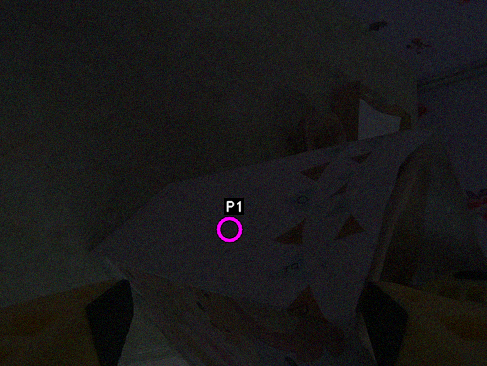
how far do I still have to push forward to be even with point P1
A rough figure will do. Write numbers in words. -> Seven centimetres
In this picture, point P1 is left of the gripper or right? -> Left
